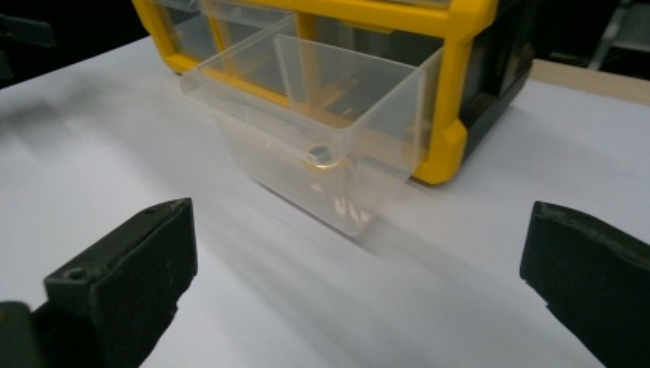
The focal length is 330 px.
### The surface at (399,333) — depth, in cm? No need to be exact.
Maybe 17 centimetres.

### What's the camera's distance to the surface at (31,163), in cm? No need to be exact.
I'd say 32 centimetres.

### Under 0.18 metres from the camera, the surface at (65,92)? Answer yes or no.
no

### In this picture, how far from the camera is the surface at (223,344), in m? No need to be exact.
The camera is 0.18 metres from the surface at (223,344).

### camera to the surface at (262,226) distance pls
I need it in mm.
236 millimetres or so.

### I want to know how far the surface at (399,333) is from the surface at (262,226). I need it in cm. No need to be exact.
Approximately 11 centimetres.

